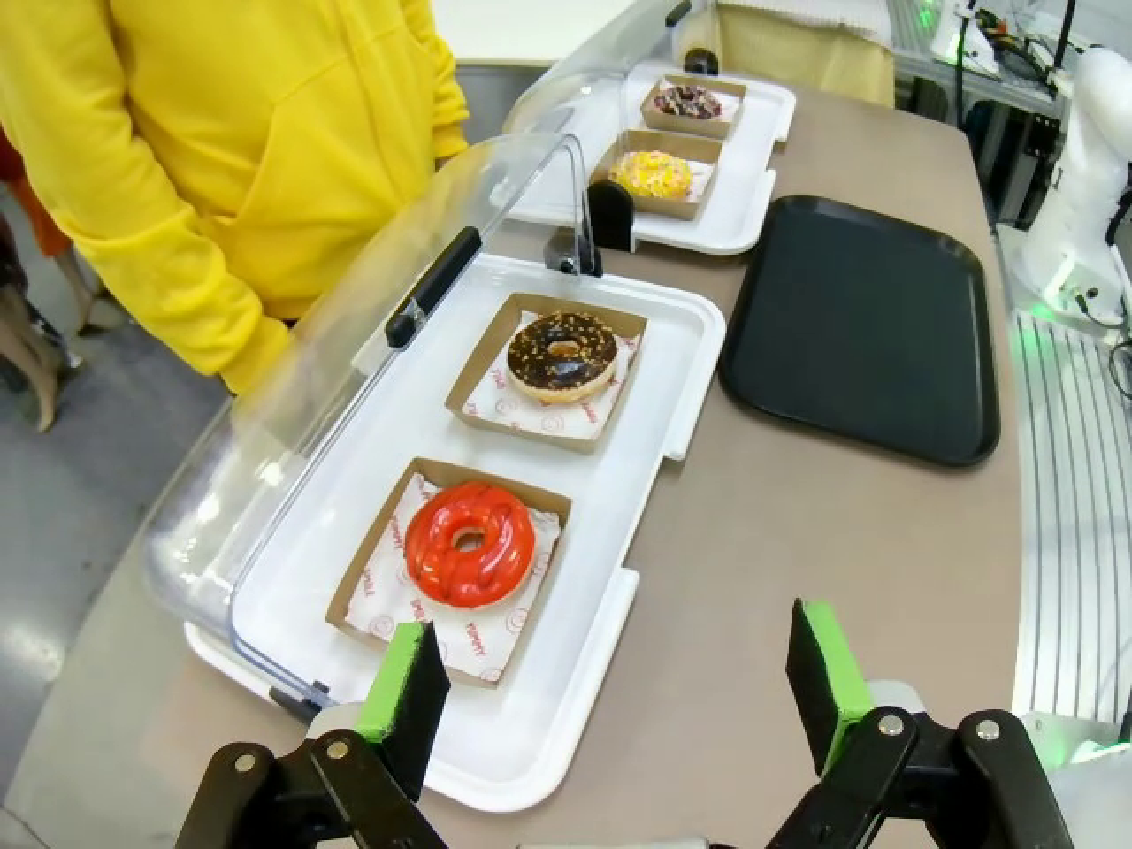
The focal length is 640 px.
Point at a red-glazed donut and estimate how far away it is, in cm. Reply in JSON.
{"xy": [462, 579], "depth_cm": 41.3}
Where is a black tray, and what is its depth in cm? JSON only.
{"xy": [858, 335], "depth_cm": 56.3}
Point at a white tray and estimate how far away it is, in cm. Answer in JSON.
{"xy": [504, 738], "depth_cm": 38.1}
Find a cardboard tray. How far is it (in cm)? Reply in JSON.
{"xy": [627, 326], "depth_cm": 55.8}
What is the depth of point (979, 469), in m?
0.475
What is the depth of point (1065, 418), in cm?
66.2
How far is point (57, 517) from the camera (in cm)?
166.4
